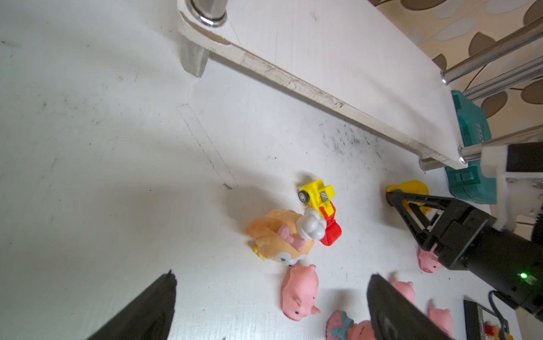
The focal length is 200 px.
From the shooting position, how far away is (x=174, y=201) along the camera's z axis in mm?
171

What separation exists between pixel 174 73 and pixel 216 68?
0.045 m

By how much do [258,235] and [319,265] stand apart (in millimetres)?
105

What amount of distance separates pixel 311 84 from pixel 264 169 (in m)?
0.094

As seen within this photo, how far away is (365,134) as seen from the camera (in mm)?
338

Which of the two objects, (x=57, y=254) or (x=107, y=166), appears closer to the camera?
(x=57, y=254)

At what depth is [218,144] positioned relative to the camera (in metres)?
0.203

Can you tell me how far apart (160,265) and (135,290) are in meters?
0.020

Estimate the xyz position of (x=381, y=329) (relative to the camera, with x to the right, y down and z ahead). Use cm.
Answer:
(4.6, 6.2, 8.3)

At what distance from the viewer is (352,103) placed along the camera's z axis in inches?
8.81

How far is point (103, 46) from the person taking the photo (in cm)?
17.2

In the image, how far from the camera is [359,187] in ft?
0.979

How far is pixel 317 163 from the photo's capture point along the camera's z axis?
10.47 inches

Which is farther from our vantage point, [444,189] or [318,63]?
[444,189]

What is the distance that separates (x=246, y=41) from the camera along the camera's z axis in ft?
0.545

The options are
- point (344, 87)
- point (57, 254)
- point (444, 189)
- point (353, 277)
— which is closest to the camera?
point (57, 254)

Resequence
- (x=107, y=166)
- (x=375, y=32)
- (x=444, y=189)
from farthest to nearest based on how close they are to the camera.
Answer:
(x=444, y=189) → (x=375, y=32) → (x=107, y=166)

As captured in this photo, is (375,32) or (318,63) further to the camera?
(375,32)

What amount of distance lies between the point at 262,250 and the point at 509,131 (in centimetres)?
90.2

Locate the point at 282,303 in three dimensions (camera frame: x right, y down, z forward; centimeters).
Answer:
(1.1, 12.4, 19.9)

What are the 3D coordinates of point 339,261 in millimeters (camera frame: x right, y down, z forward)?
(84, 106, 247)

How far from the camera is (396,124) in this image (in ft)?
0.867

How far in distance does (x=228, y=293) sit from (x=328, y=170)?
7.14 inches
